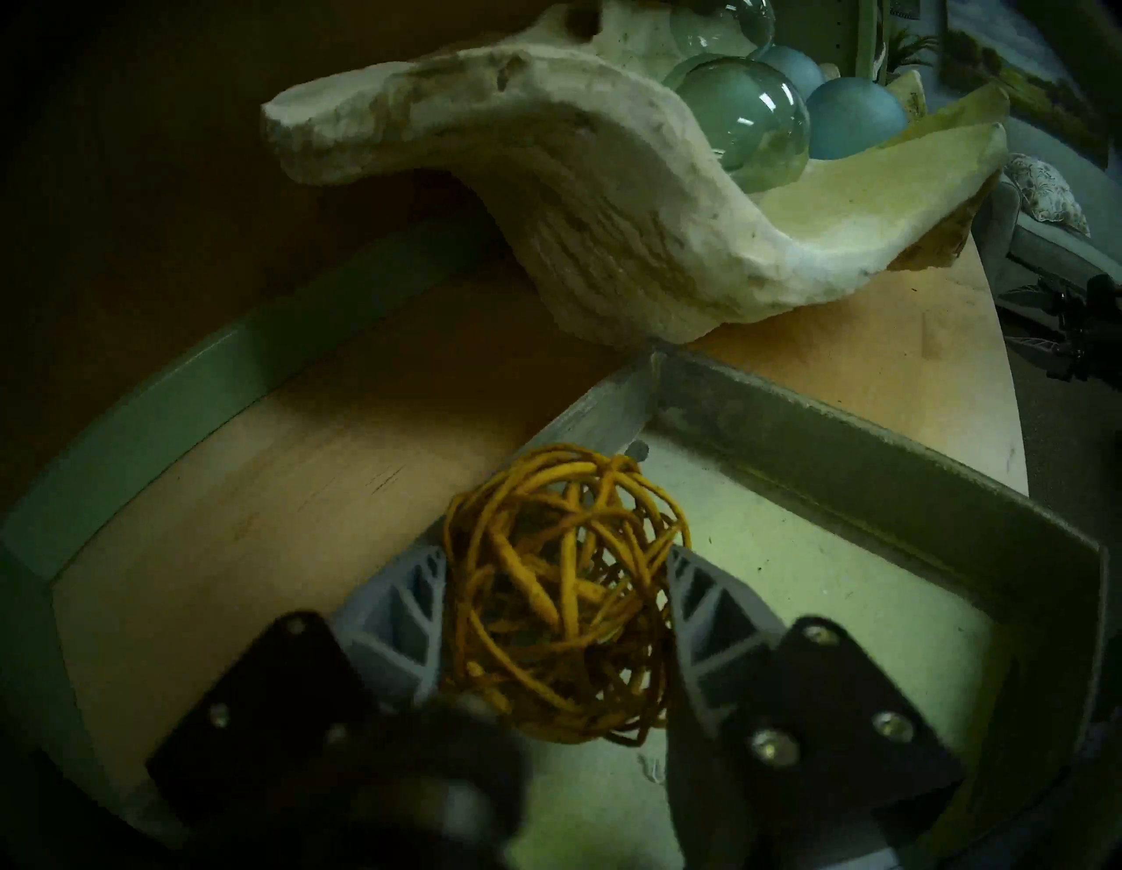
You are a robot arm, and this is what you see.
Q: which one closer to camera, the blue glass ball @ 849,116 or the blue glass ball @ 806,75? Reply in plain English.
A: Looking at the blue glass ball @ 849,116 and the blue glass ball @ 806,75, what sits nearer the lens is the blue glass ball @ 849,116.
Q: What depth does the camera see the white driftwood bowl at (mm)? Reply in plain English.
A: The photo places the white driftwood bowl at a depth of 113 millimetres.
